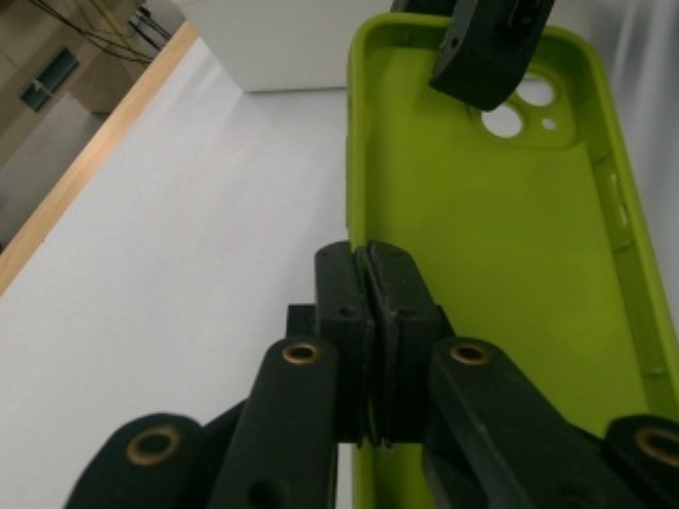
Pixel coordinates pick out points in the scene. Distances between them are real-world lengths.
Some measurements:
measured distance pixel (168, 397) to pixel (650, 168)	27.5 centimetres
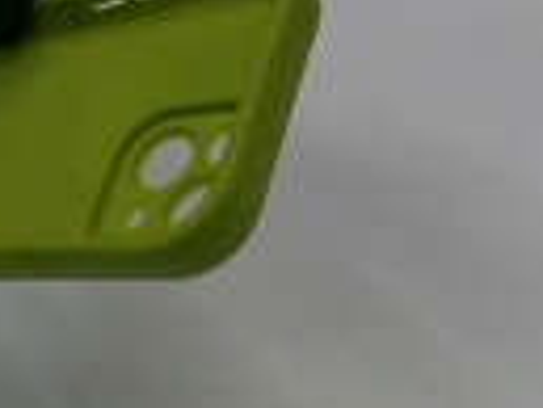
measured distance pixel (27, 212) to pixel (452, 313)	14.1 centimetres
